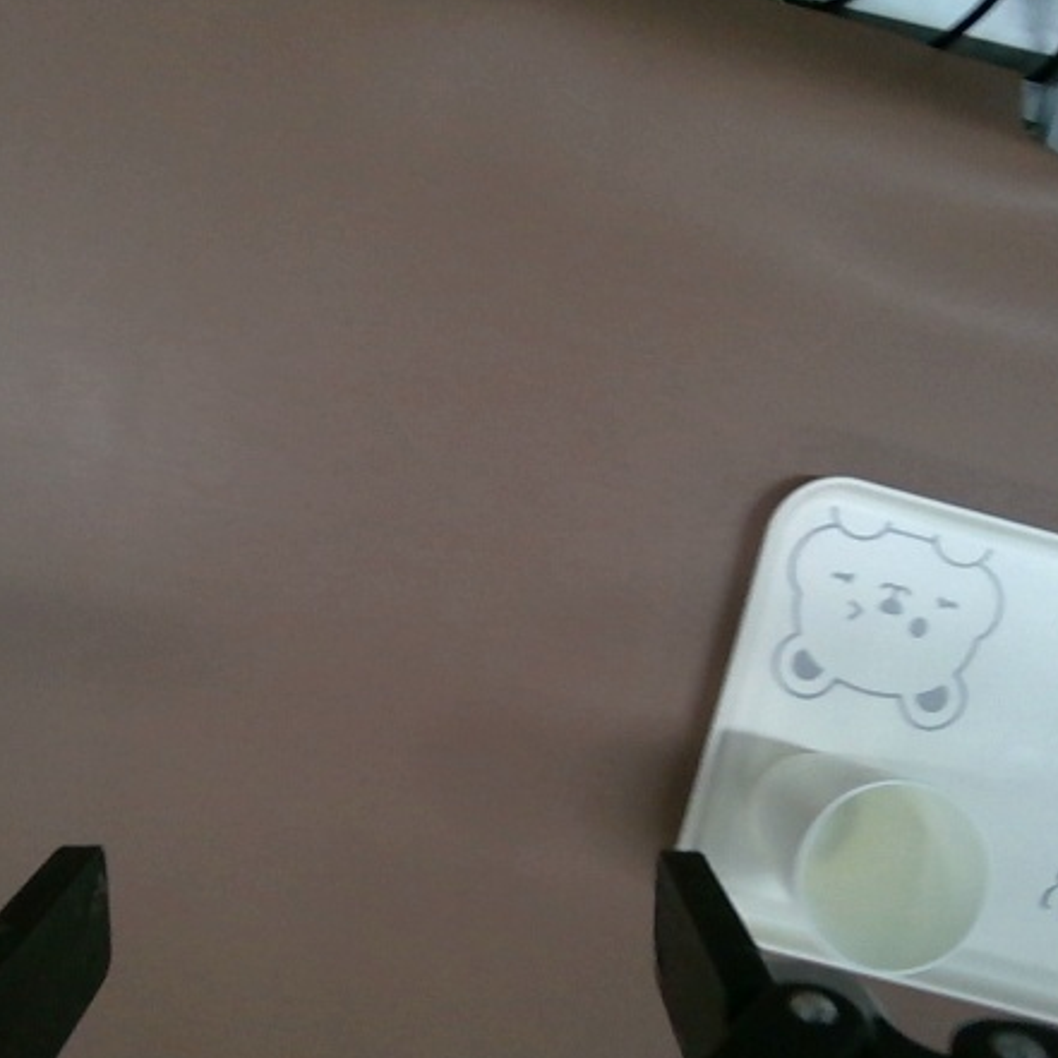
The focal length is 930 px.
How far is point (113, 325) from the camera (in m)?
0.427
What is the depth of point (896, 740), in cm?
43.6
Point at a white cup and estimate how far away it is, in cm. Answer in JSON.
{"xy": [908, 874], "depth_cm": 39.4}
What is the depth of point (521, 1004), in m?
0.440
